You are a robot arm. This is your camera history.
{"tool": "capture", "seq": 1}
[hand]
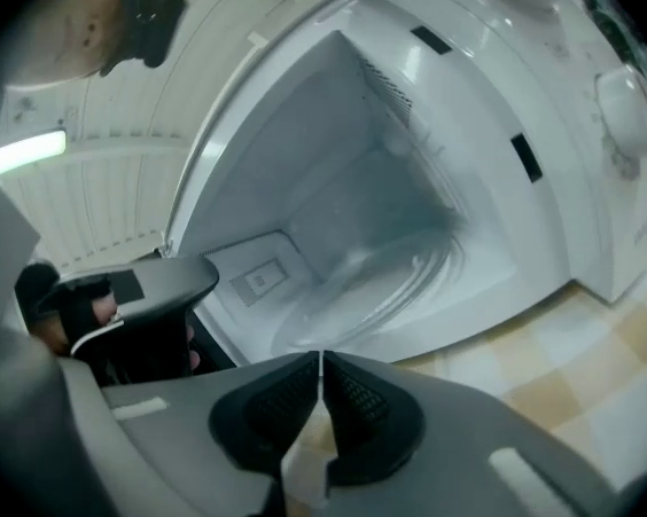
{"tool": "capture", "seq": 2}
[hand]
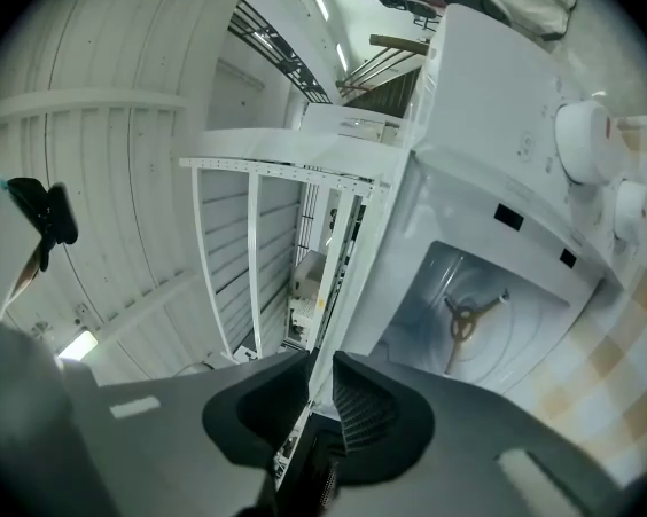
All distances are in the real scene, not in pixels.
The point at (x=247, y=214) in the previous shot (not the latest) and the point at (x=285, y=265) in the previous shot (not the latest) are 16 cm apart.
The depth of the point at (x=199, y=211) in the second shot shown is 87 cm.
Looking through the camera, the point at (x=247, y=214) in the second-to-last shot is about 25 cm away.
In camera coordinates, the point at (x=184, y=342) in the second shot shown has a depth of 204 cm.
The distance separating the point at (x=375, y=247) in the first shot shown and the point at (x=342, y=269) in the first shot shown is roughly 9 cm.
